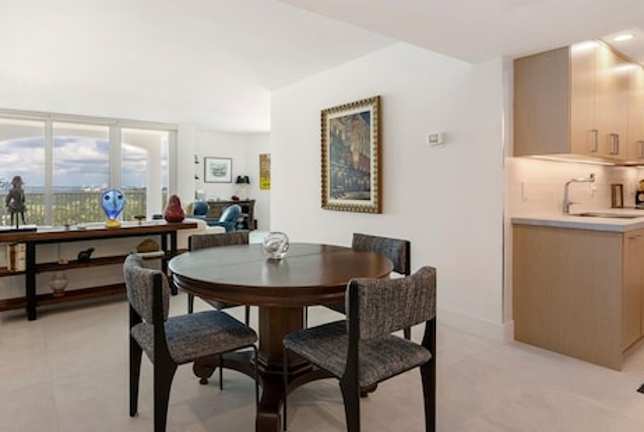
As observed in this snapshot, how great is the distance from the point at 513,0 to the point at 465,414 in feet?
7.08

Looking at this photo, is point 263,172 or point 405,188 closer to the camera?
point 405,188

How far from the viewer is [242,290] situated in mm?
1675

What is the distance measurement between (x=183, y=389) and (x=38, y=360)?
1.11 metres

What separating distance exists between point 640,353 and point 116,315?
403cm

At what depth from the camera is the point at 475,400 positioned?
7.62 ft

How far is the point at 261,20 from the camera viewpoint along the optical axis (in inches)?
113

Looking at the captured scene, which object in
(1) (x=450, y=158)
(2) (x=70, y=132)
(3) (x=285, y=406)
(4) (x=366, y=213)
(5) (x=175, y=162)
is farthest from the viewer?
(5) (x=175, y=162)

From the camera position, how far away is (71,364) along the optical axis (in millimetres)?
2453

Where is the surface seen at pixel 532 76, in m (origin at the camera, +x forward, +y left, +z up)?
(3.04, -1.53, 1.04)

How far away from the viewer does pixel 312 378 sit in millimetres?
2058

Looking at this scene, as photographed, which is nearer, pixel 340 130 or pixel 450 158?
pixel 450 158

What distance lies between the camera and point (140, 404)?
81.2 inches

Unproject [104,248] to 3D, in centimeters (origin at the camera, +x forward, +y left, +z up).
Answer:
(393, 232, -34)

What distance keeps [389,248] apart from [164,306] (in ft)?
4.98

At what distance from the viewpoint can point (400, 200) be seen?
366 cm

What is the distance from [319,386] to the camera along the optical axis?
2362 millimetres

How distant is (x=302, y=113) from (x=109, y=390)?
3.42m

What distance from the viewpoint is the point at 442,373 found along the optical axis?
8.58 ft

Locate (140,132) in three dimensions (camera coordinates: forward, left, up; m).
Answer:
(7.73, 3.84, 1.77)

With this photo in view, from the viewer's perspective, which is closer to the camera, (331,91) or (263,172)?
(331,91)

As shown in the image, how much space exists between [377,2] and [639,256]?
8.23 ft

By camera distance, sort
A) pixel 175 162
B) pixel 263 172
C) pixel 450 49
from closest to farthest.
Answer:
pixel 450 49, pixel 175 162, pixel 263 172
